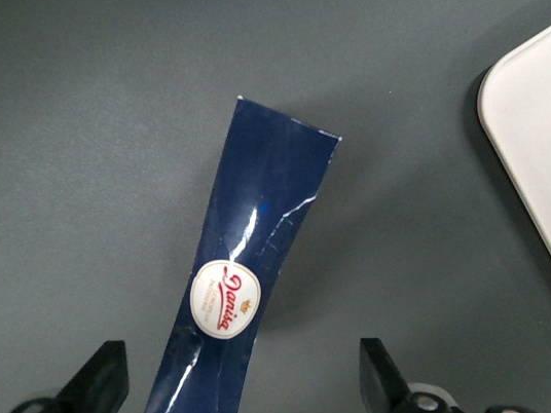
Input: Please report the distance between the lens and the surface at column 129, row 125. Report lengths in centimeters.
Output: 25.5cm
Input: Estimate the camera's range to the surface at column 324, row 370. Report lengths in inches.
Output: 10.8in
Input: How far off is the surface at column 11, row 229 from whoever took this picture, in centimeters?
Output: 26.1cm
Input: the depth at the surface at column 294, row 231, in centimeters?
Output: 14.5cm
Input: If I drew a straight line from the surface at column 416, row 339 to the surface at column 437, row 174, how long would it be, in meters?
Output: 0.113m
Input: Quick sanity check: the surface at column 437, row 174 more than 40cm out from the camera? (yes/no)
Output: no
